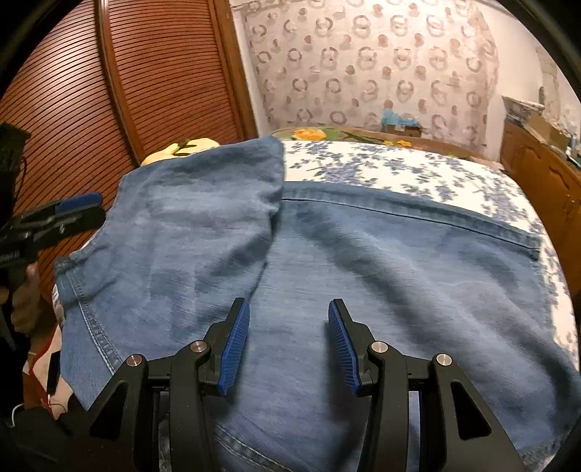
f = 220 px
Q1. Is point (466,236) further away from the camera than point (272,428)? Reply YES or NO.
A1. YES

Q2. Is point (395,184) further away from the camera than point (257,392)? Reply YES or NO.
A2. YES

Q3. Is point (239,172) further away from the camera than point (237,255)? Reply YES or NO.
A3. YES

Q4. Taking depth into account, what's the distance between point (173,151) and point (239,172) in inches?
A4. around 29.9in

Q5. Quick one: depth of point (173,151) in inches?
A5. around 30.2in

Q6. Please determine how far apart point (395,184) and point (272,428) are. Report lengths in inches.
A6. around 11.2in

